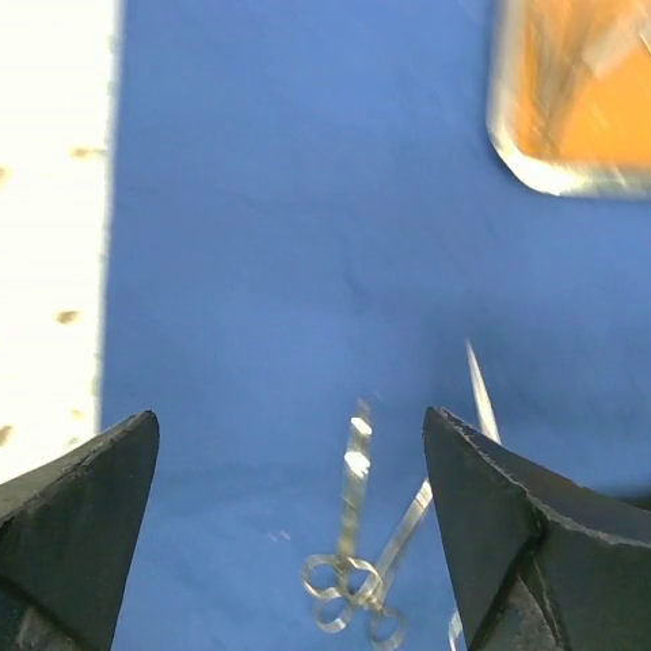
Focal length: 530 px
Q1. How far ahead of the fingertips, along the gripper's axis, is the scissors at pixel (370,597)?
A) 41 mm
B) 12 mm
C) 22 mm
A1. C) 22 mm

Q2. To get my fingers lined up with the blue cloth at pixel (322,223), which way and how far do I move sideways? Use millimeters.
A2. Right 10 mm

Q3. How far forward of the tool tip is the blue cloth, along the tool axis?
A) 101 mm
B) 768 mm
C) 199 mm
D) 391 mm
A3. C) 199 mm

